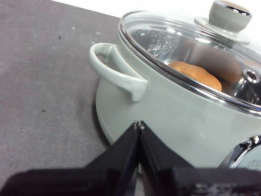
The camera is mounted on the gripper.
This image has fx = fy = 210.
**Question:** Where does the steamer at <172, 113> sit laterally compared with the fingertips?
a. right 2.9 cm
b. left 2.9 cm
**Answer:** a. right 2.9 cm

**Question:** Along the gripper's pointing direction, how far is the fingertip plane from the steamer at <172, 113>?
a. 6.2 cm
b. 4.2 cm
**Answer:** b. 4.2 cm

